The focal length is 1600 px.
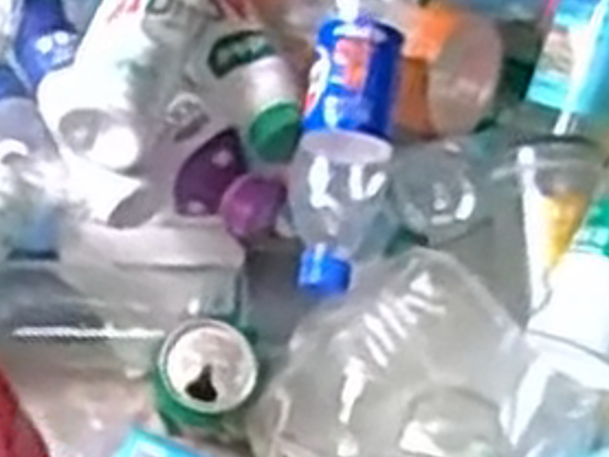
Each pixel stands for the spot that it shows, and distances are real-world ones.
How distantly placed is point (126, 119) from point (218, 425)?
187 mm

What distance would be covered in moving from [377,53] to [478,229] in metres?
0.142

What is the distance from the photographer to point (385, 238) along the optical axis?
104.3 centimetres

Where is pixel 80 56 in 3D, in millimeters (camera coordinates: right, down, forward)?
(-141, -109, 997)

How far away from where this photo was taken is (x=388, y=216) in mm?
1037

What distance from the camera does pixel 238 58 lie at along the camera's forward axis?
1.036m

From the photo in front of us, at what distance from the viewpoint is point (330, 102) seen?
98.8 cm

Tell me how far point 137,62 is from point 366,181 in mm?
167

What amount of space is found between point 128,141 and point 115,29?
3.14 inches

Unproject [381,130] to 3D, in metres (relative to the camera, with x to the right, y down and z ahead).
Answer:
(0.046, -0.060, 0.982)

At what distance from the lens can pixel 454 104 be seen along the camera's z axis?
108.6 centimetres

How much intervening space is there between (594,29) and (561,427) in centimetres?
25.9

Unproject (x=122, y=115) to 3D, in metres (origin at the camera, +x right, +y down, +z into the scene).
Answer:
(-0.107, -0.066, 0.931)

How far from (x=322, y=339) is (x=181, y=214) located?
0.158 meters

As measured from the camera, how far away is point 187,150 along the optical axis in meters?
1.034

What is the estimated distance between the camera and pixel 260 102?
3.407 ft

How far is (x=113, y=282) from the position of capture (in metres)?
1.028

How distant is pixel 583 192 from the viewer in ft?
3.279
